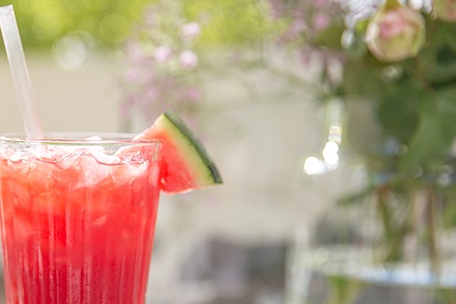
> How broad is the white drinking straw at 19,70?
0.9 cm.
